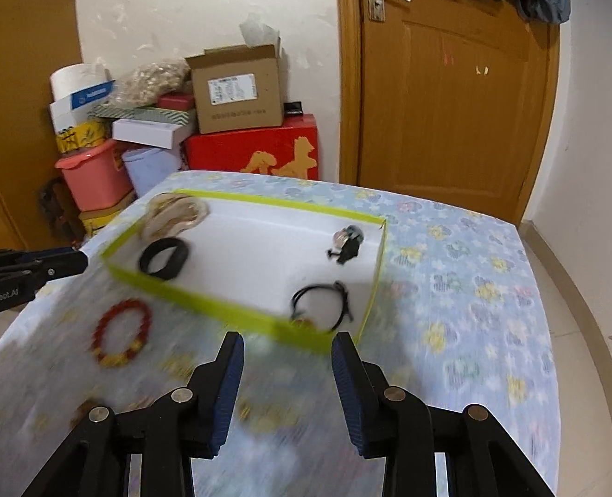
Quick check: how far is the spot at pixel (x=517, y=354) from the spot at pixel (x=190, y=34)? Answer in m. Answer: about 1.101 metres
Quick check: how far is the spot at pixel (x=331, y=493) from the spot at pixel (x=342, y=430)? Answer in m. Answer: about 0.046 metres
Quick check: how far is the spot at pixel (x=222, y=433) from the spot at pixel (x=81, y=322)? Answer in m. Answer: about 0.262 metres
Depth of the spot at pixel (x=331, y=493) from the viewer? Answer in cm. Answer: about 12.6 centimetres
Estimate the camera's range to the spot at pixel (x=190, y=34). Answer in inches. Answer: about 27.1 inches
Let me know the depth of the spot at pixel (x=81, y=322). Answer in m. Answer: about 0.223 metres
